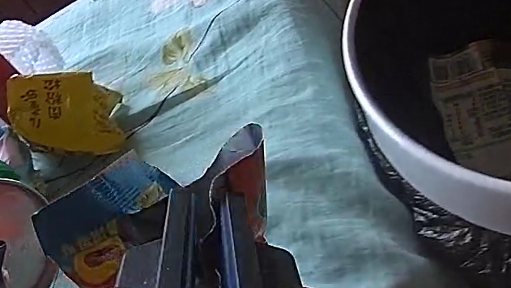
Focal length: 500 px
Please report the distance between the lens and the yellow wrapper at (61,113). 26.9 cm
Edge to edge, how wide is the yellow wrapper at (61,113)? 5.9 cm
